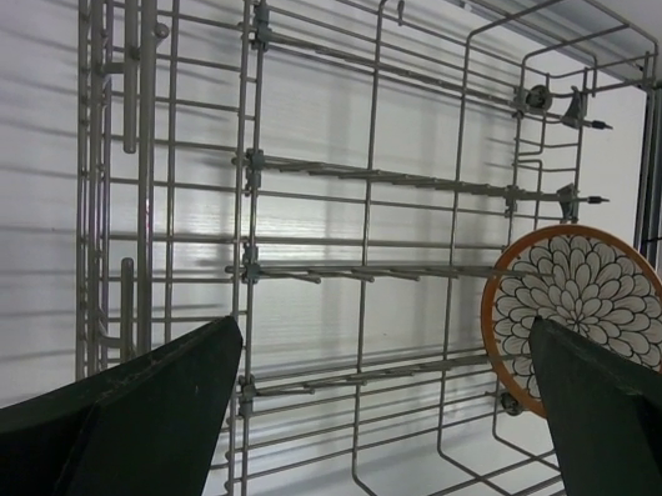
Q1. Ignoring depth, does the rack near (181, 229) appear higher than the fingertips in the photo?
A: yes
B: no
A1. A

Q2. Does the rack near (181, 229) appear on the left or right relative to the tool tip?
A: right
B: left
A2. B

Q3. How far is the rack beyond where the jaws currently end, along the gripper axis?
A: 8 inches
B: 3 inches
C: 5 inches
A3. A

